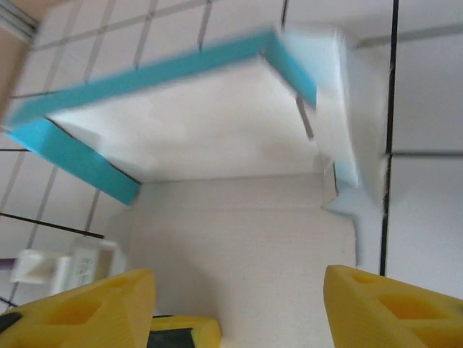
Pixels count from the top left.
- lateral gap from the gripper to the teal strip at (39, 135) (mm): 149 to the left
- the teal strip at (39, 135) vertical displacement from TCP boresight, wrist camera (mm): 4 up
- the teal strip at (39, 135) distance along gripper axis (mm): 138
